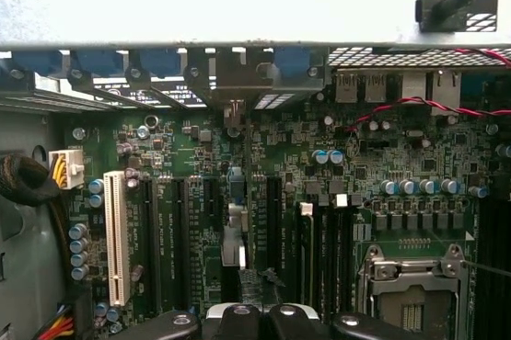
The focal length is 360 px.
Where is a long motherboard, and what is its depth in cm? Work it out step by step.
Pixel: (353, 217)
Edges: (71, 206), (478, 222)
Size in the image = √((478 − 71)² + (222 − 206)²) = 407 px
Real size ≈ 27.2 cm
Depth = focal length × real size ÷ size in the image = 360 × 27.2 ÷ 407 = 24.1 cm
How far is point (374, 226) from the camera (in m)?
0.240
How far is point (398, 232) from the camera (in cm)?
24.2
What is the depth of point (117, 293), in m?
0.231
